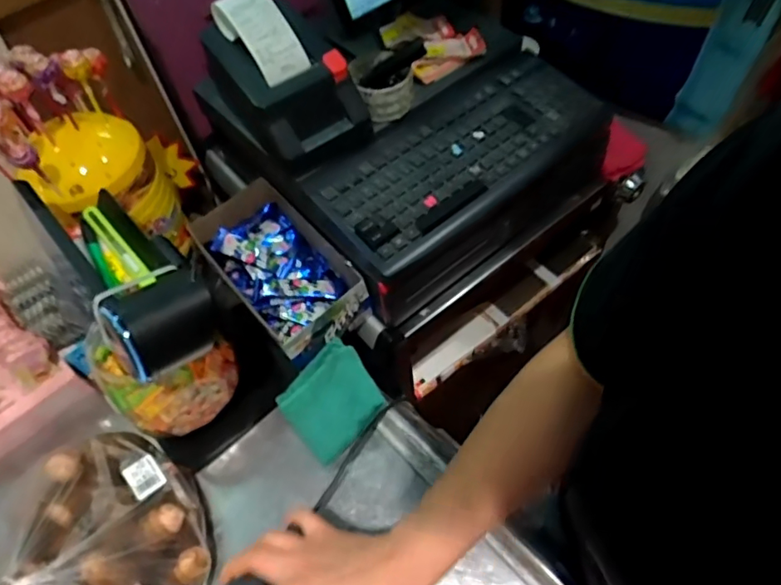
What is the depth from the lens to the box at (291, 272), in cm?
71.1
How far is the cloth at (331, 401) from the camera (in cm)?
63.5
